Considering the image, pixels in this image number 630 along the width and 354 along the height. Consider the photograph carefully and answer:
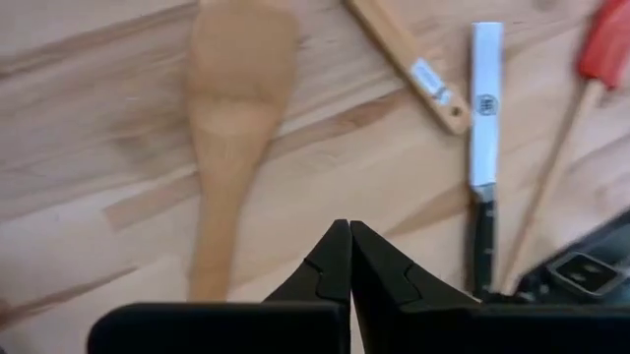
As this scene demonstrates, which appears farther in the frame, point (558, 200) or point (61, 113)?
point (558, 200)

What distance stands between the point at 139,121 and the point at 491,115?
0.839ft

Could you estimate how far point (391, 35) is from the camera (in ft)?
0.712

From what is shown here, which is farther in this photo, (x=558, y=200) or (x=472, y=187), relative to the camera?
(x=558, y=200)

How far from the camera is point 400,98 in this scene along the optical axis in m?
0.233

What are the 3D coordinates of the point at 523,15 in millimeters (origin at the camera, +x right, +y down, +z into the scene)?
(164, -132, 251)

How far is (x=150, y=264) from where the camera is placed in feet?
0.668

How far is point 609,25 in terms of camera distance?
10.70 inches

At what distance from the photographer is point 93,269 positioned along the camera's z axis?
0.632 ft

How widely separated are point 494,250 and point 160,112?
0.290 m

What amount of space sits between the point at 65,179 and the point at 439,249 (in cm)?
28.2

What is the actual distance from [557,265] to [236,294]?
31.8cm

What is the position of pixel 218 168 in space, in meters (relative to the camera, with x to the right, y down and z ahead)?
(-0.063, -0.007, 0.202)

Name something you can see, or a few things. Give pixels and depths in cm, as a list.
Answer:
- pale wooden spatula (231, 117): 19.7 cm

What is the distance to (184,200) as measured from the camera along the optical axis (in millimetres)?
200

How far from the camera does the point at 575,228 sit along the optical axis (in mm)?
349

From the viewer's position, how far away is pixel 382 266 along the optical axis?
7.0cm

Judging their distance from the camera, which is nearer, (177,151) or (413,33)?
(177,151)
